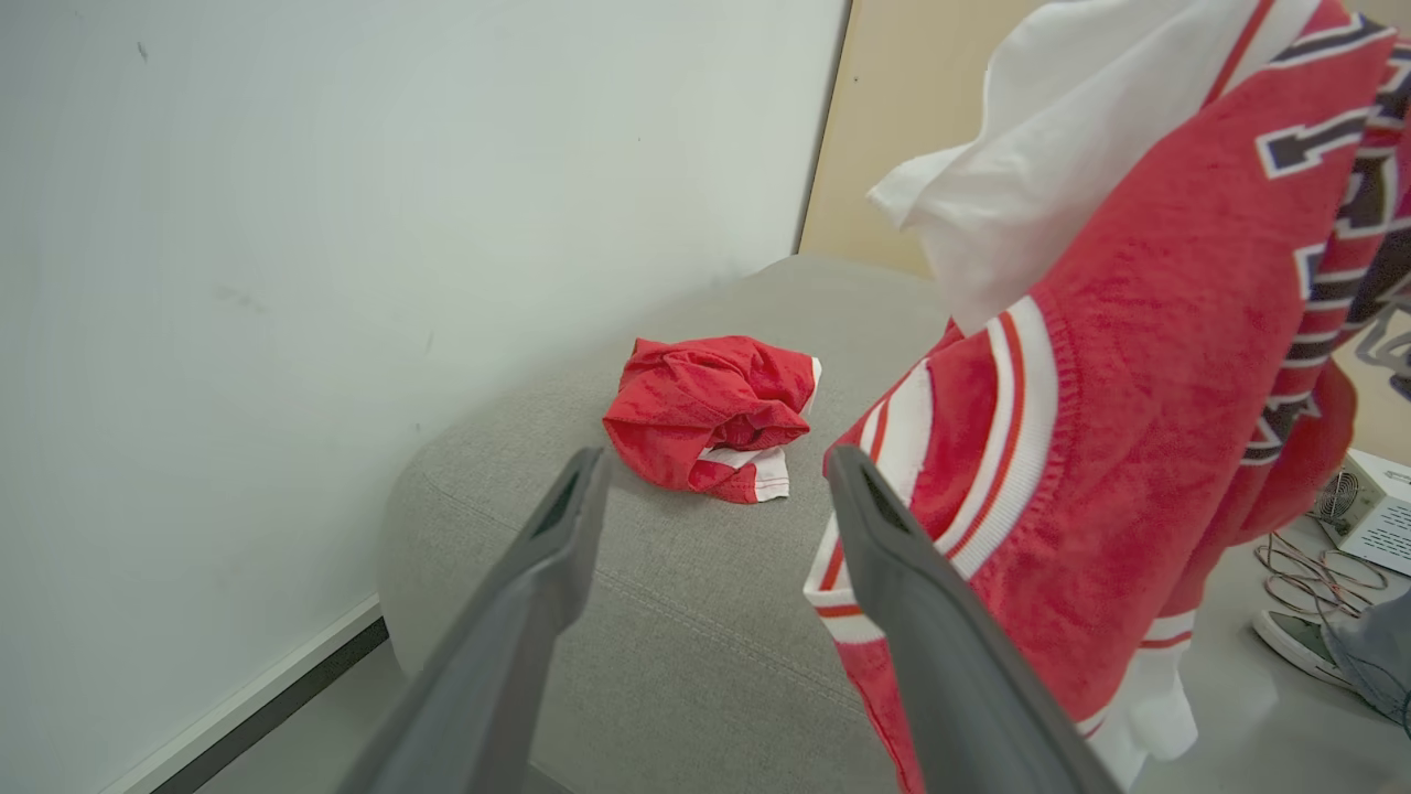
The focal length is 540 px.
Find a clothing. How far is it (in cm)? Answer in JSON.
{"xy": [702, 420], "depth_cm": 38.0}
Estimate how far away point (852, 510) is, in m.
0.090
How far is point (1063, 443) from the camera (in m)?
0.141
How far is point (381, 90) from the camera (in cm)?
44.4
